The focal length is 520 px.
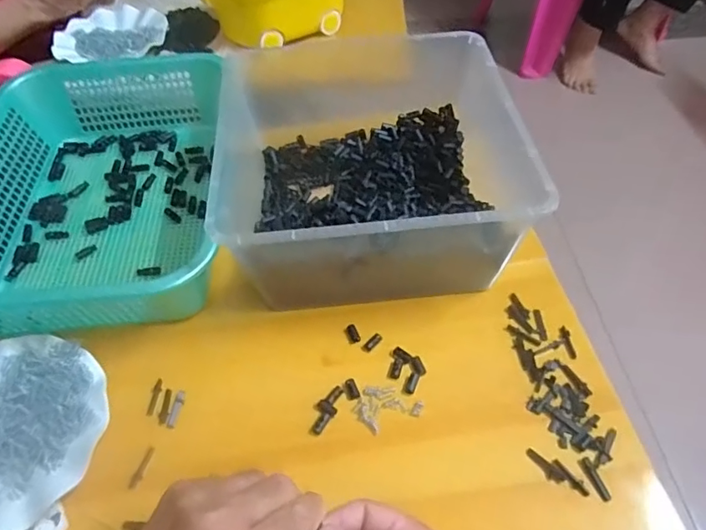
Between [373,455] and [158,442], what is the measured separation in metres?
0.19

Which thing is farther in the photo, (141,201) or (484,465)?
(141,201)

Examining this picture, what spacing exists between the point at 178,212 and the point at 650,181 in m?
1.53

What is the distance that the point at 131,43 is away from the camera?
0.85 metres

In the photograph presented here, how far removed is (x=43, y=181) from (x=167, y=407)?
0.38 metres

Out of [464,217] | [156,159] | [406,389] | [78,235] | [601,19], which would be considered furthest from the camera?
[601,19]

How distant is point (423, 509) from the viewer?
424 mm

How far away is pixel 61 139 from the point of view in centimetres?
71.7

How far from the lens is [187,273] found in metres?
0.46

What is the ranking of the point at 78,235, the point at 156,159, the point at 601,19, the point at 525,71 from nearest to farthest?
the point at 78,235 < the point at 156,159 < the point at 601,19 < the point at 525,71

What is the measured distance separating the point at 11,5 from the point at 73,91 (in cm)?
29.4

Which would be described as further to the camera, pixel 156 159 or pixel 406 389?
pixel 156 159

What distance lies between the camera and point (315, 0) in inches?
33.32

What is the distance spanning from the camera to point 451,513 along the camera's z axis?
420 mm

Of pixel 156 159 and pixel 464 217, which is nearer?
pixel 464 217

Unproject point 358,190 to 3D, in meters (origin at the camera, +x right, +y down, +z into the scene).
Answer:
(0.006, -0.090, 0.632)

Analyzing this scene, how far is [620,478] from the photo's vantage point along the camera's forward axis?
428 millimetres

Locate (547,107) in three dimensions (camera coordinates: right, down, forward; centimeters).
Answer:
(62.1, -50.2, 166.6)

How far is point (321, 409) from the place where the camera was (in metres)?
0.48

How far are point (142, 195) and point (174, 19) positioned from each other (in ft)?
1.38

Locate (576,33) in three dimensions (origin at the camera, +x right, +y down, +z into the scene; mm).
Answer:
(664, -688, 1554)

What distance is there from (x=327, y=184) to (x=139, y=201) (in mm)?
233

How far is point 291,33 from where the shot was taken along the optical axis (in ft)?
2.85
